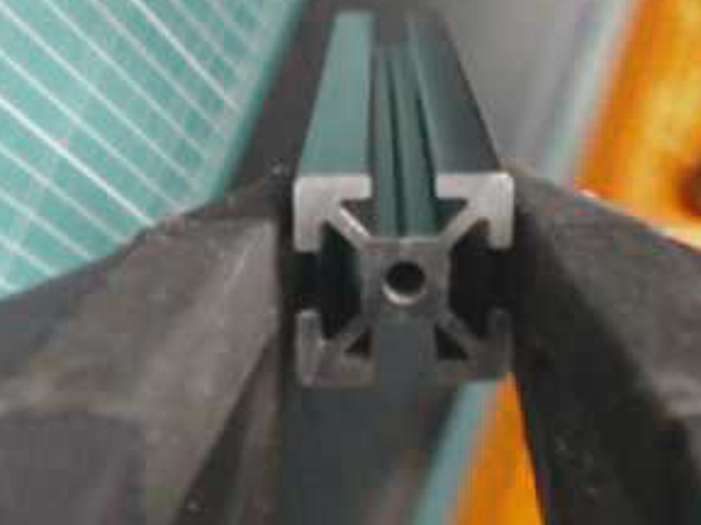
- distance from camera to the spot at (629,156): 40.0 cm
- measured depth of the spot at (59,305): 10.8 cm
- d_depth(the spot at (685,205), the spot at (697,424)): 31.6 cm
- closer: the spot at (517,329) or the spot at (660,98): The spot at (517,329)
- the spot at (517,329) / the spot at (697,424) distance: 5.2 cm
